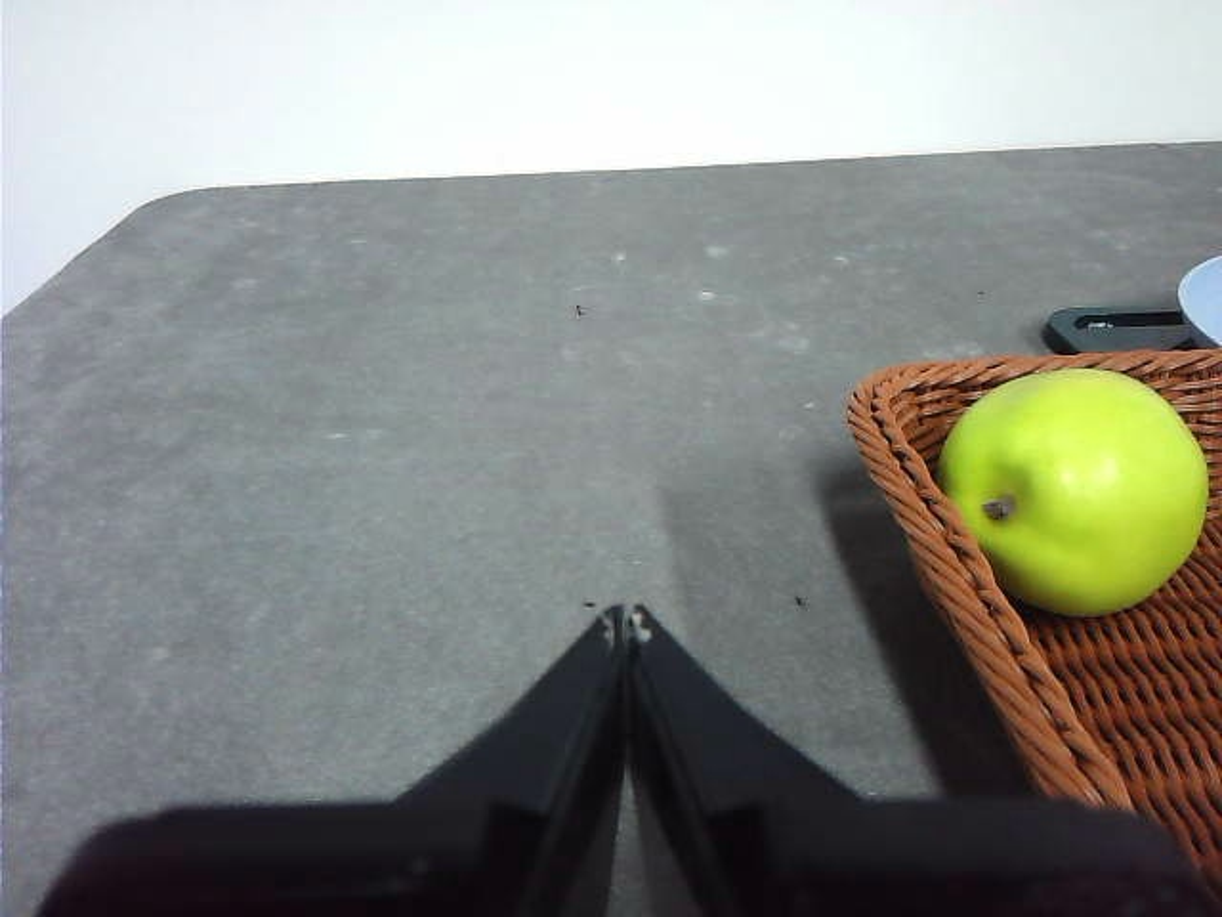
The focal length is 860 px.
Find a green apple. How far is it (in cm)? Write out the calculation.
Location: (1075, 476)
Edge pixels: (1018, 379), (1147, 595)
Span in the image = √((1147 - 1018)² + (595 - 379)²) = 252 px
Actual span ≈ 7.1 cm
Distance = focal length × actual span / span in the image = 860 × 7.1 / 252 = 24.2 cm
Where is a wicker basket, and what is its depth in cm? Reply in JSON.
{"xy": [1110, 702], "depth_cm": 24.7}
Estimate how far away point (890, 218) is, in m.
0.626
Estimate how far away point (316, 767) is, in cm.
25.3
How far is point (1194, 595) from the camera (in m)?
0.284
